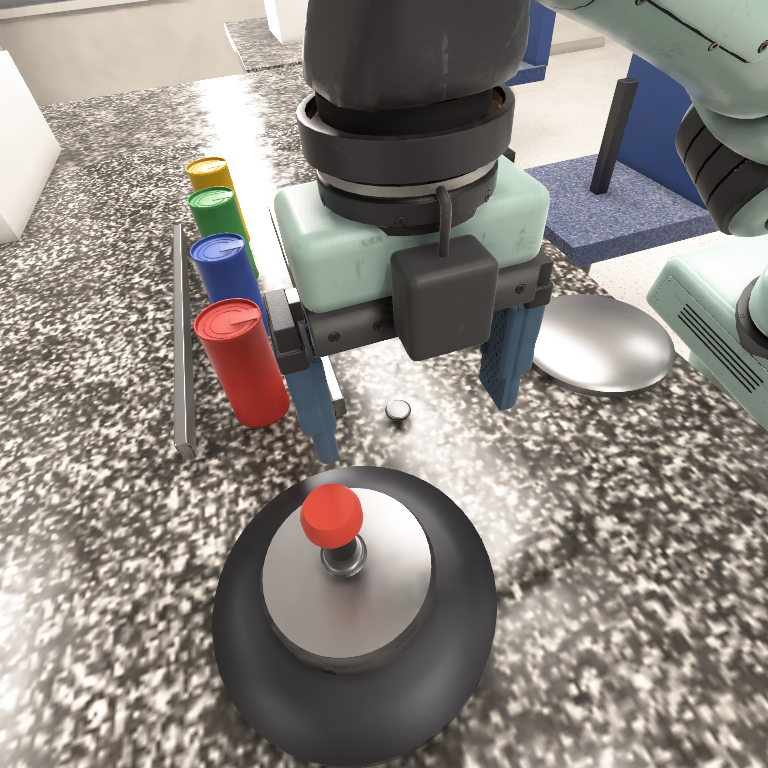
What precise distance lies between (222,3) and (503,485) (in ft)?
15.56

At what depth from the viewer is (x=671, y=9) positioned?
0.14m

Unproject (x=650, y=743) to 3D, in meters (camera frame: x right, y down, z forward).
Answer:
(0.149, 0.201, 0.258)

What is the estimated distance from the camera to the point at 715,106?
0.21 meters

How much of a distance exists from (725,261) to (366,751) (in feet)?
2.54

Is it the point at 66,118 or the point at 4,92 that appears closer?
the point at 4,92

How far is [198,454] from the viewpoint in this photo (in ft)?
1.37

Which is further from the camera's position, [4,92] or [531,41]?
[531,41]

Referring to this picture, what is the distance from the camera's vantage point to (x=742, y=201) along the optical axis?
26.5 centimetres

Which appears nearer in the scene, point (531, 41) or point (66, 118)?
point (66, 118)

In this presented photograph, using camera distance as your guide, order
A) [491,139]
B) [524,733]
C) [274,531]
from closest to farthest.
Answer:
[491,139] < [524,733] < [274,531]

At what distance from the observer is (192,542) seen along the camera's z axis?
1.178 ft

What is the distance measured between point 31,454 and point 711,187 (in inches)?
22.80

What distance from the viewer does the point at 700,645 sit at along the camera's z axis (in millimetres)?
289

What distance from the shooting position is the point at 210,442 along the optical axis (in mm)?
425

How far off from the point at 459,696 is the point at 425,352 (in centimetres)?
21.6

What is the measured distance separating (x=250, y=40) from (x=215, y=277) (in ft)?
7.96

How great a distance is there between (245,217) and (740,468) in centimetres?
70.2

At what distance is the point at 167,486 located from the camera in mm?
396

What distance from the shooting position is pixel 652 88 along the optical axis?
1425 mm

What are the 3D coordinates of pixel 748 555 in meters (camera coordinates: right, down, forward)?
(0.256, 0.120, 0.324)

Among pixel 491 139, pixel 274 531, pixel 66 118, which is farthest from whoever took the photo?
pixel 66 118

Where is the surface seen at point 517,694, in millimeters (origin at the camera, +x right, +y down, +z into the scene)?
(80, 187, 278)
